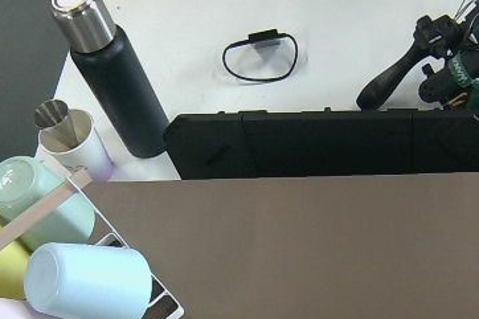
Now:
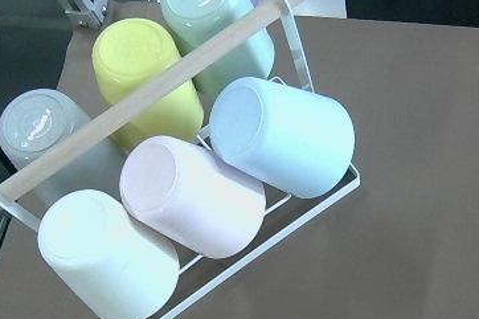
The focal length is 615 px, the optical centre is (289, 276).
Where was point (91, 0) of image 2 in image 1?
out of view
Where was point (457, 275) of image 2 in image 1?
out of view
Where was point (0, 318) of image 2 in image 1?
out of view
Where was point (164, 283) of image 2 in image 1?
out of view
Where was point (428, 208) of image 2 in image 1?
out of view
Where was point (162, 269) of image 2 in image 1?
out of view
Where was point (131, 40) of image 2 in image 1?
out of view
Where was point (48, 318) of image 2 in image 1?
out of view
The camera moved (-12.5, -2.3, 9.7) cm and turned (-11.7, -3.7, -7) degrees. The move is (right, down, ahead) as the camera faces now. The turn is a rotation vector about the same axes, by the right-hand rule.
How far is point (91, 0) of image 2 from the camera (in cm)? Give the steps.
Same point in image 1: out of view, so can't triangulate
Estimated depth ≈ 59.5 cm
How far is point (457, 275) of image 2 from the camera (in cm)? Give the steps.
Same point in image 1: out of view, so can't triangulate
Estimated depth ≈ 49.8 cm
